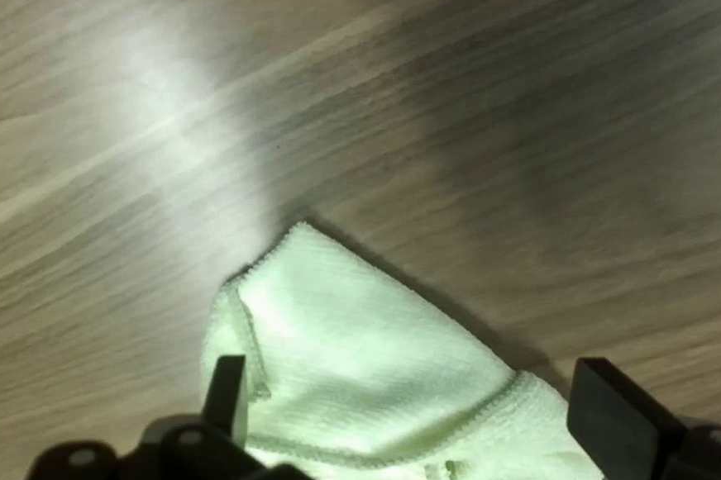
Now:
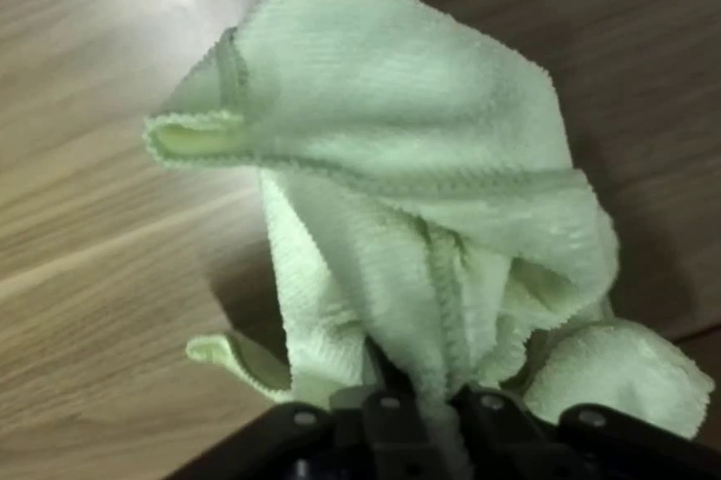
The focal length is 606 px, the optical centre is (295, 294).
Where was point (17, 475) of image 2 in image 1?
out of view
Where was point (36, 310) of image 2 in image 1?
out of view
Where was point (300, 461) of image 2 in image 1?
on the gripper
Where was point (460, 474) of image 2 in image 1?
on the gripper
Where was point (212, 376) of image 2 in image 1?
out of view
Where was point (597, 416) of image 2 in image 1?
on the gripper
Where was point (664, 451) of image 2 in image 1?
on the gripper
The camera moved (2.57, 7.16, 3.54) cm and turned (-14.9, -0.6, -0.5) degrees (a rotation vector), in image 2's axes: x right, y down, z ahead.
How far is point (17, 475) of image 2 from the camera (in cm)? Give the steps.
In image 1: out of view, so can't triangulate
Depth by eye ~ 36.8 cm
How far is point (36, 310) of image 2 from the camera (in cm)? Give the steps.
In image 1: out of view, so can't triangulate
Depth by eye ~ 29.5 cm
